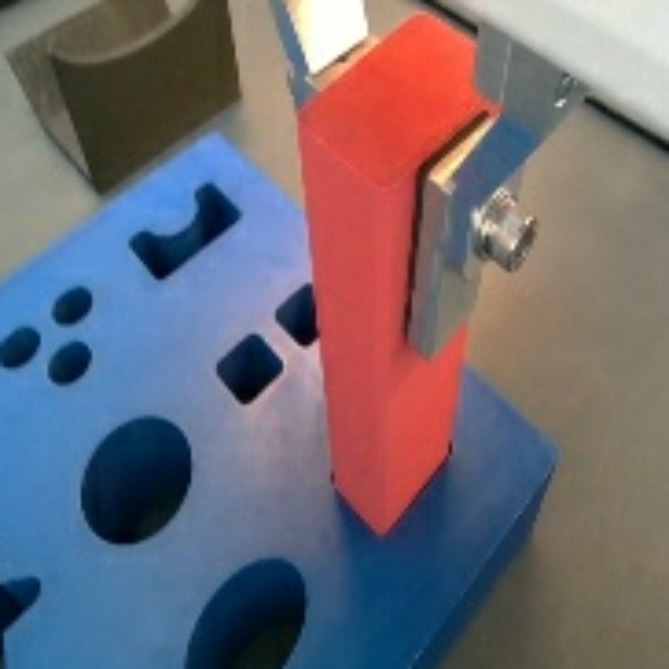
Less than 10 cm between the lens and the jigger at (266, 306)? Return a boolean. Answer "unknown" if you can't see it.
unknown
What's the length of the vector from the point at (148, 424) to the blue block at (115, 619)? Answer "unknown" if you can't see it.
6.3 cm.
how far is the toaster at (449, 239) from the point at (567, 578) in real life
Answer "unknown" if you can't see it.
unknown
